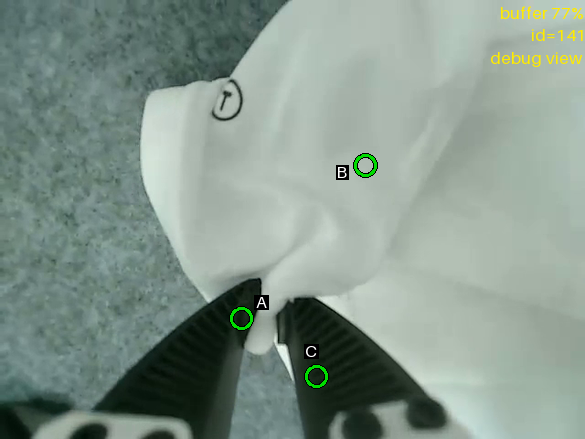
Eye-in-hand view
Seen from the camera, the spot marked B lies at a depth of 13 centimeters.
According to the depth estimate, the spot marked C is 9 centimeters from the camera.
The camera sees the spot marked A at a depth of 11 centimeters.
